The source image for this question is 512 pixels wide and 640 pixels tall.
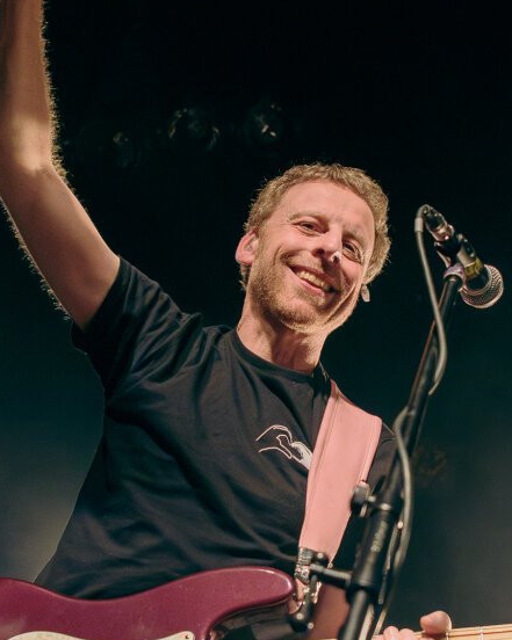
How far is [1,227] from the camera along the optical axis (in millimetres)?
4730

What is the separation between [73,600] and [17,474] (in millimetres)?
3009

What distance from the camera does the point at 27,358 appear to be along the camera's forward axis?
476 centimetres

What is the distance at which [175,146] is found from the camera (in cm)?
478

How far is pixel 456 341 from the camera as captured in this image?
224 inches

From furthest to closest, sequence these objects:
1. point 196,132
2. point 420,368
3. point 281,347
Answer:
point 196,132 > point 281,347 > point 420,368

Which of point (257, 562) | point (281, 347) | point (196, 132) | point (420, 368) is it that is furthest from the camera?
point (196, 132)

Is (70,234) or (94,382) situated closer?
(70,234)

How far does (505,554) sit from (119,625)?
4.24 meters

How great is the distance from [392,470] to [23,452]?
3.83 m

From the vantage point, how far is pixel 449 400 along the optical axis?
5.75m

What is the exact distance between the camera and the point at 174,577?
5.93 ft

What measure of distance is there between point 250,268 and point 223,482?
4.19 ft

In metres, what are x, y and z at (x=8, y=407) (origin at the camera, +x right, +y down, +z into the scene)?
(-1.60, 0.59, 4.60)

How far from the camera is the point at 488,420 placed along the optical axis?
555 centimetres

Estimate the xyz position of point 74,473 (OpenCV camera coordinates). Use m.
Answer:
(-1.25, 1.08, 4.80)

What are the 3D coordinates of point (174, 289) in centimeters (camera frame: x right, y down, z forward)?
(-58, -21, 512)

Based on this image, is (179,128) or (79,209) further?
(179,128)

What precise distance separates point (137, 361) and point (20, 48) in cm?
91

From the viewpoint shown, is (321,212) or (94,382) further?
(94,382)

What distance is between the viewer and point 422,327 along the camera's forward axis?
18.0 feet

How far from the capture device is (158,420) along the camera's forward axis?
209 centimetres

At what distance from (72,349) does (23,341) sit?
318 mm
